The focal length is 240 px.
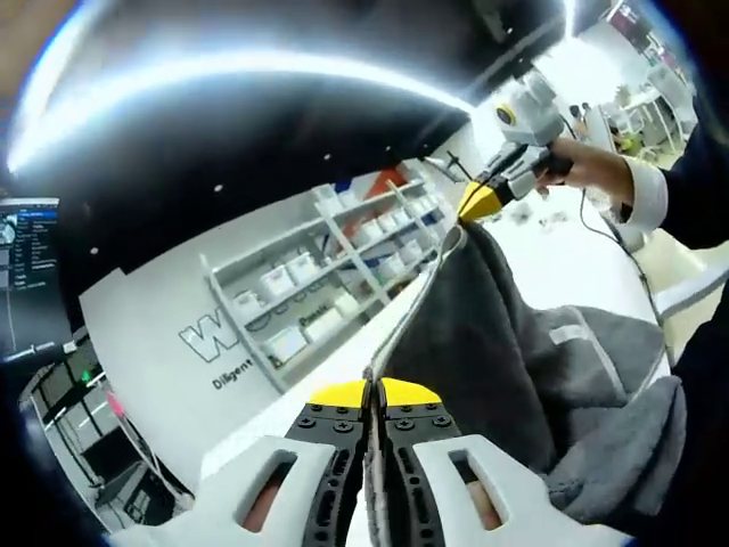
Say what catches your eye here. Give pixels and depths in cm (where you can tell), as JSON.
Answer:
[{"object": "grey towel", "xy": [501, 343]}, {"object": "white table", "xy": [570, 268], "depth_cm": 38.4}]

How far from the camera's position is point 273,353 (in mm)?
2169

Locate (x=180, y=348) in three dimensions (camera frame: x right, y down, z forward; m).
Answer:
(-1.996, 0.806, 1.887)

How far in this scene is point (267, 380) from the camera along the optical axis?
7.597 feet

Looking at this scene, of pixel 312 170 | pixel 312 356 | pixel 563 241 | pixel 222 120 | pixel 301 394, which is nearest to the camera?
pixel 563 241

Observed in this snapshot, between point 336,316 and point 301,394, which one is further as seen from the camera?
point 336,316

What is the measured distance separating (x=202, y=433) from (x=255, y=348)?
1281mm

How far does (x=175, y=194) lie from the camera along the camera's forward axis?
1.792 m

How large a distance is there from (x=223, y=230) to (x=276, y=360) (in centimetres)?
178.5

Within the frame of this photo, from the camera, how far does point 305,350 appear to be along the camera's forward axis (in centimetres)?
223.9

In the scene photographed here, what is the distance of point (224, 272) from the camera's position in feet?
6.906

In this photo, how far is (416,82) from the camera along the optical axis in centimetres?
237.1

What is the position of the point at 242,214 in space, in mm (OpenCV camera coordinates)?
(-1748, -788, 2939)

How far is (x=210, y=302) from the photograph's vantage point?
228.5 centimetres

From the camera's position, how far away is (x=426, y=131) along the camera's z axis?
14.500 ft

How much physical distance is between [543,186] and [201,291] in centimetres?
296.6

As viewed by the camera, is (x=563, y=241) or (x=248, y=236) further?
(x=248, y=236)

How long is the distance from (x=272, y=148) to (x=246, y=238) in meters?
1.195
